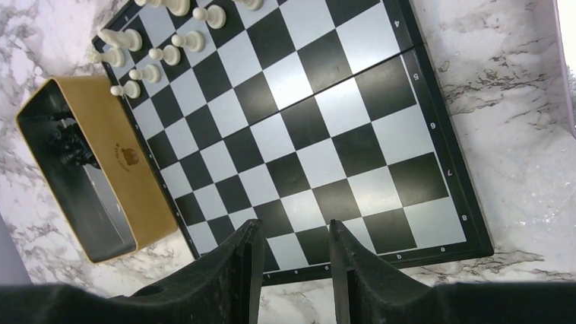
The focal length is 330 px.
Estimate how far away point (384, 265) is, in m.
0.092
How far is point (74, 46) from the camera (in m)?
0.361
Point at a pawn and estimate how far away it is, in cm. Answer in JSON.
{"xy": [192, 41], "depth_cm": 25.9}
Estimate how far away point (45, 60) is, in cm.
39.2
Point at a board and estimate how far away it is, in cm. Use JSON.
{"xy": [292, 127], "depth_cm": 25.0}
